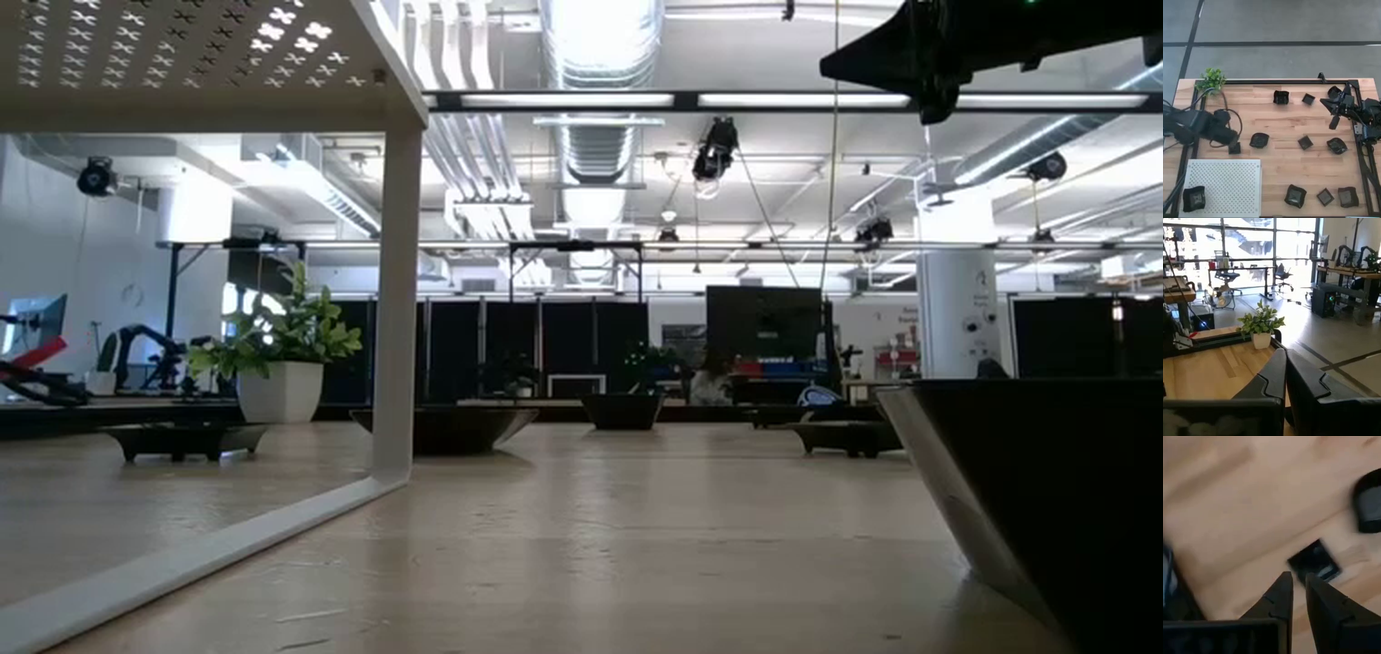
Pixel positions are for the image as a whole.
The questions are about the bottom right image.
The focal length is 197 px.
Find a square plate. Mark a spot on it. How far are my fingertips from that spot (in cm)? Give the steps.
Where the fingertips would meet: pixel (1300, 581), depth ≈ 11.0 cm
Square plate: pixel (1315, 560), depth ≈ 30.0 cm
Forward = object depth − fingertip depth = 30.0 − 11.0 = 19.0 cm
Right of the fingertips ≈ 4.0 cm
Down from the fingertips ≈ 0.3 cm
Distance = √(forward² + right² + down²) = √(19.0² + 4.0² + 0.3²) = 19.4 cm
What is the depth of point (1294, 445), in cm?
30.5
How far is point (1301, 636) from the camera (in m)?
0.318
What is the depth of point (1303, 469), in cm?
30.5
